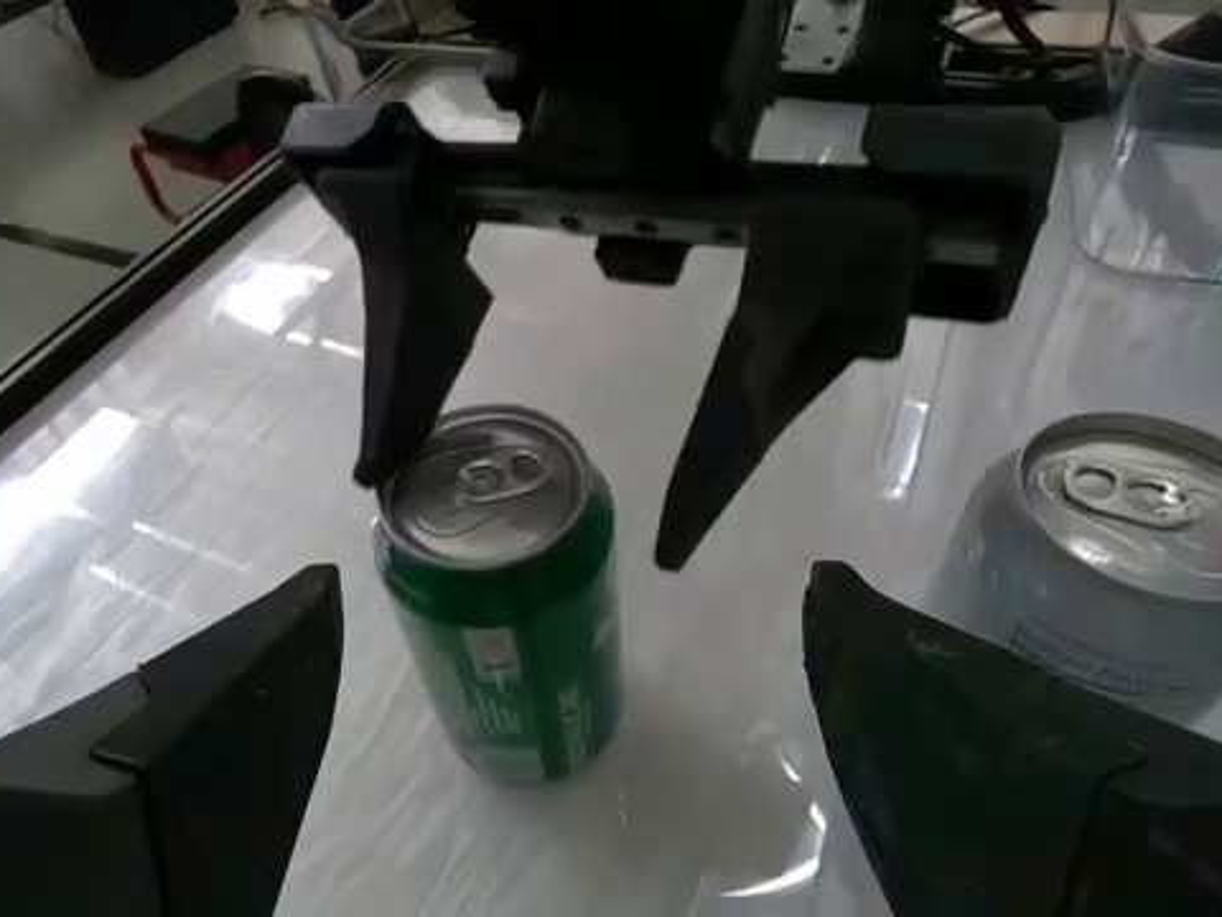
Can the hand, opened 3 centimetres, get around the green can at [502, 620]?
no

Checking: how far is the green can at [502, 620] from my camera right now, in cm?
19.9 centimetres

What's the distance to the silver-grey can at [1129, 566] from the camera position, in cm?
17.2 centimetres

